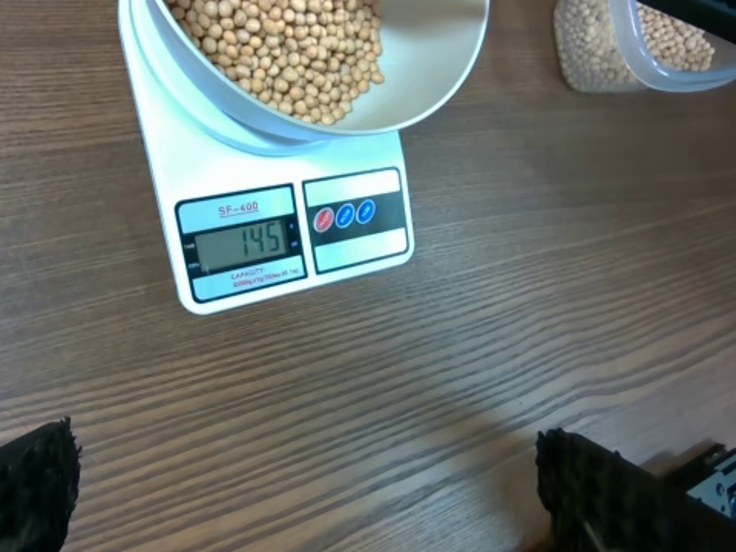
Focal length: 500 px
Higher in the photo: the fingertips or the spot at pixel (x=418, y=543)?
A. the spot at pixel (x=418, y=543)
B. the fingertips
B
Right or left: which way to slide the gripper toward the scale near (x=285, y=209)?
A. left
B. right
A
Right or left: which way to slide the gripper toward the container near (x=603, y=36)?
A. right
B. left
A
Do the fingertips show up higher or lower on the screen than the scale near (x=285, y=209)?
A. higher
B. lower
B
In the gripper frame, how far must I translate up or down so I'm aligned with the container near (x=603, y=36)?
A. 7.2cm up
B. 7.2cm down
A
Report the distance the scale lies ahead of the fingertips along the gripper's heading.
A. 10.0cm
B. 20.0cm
B
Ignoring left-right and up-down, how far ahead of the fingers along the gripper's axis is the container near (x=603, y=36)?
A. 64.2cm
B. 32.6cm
B
